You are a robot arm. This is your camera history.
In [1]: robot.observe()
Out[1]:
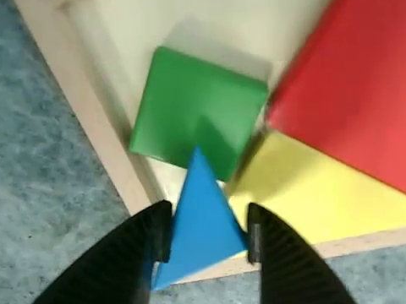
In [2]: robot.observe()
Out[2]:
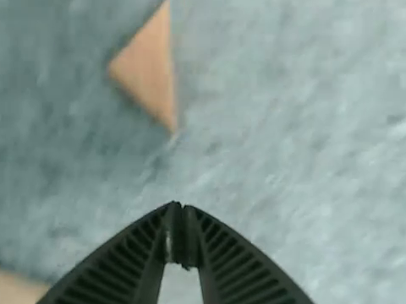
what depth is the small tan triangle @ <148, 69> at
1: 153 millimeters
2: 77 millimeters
1: 153 millimeters
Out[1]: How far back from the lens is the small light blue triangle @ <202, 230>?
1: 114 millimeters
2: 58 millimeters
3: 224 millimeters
1: 114 millimeters
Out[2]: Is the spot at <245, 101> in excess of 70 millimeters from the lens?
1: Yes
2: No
1: Yes
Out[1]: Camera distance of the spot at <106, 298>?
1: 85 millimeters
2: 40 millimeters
1: 85 millimeters
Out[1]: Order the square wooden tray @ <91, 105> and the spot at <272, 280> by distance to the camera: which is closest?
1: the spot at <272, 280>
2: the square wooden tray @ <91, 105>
1: the spot at <272, 280>
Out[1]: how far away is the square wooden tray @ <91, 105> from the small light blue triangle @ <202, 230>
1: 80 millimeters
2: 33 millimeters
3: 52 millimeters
3: 52 millimeters
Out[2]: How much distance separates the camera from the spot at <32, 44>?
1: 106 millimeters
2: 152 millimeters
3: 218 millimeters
2: 152 millimeters
